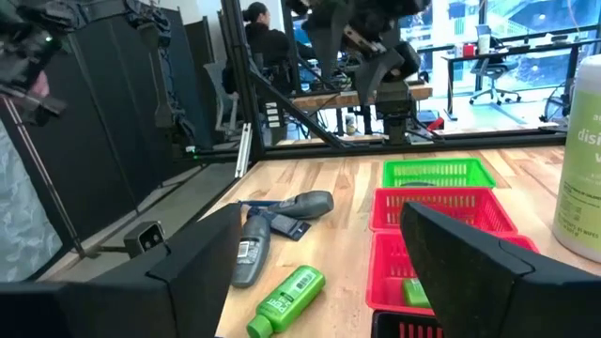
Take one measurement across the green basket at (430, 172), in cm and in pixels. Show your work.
Real size ≈ 16.3 cm
Edge pixels: (384, 172), (489, 172)
Size in pixels = 489 - 384 = 105 px
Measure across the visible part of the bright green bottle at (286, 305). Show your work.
Real size ≈ 3.5 cm
Edge pixels: (272, 291), (297, 316)
Size in pixels = √((297 - 272)² + (316 - 291)²) = 35 px
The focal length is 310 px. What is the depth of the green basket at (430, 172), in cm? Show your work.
Depth = focal length · real size / size in pixels = 310 · 16.3 / 105 = 48.1 cm
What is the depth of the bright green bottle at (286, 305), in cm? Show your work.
Depth = focal length · real size / size in pixels = 310 · 3.5 / 35 = 31.0 cm
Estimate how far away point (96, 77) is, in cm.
245.4
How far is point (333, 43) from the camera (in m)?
0.324
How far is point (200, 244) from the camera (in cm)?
7.5
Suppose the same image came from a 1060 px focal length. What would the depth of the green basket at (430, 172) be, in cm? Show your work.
Depth = focal length · real size / size in pixels = 1060 · 16.3 / 105 = 164.6 cm
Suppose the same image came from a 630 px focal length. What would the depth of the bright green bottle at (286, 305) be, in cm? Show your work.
Depth = focal length · real size / size in pixels = 630 · 3.5 / 35 = 63.0 cm
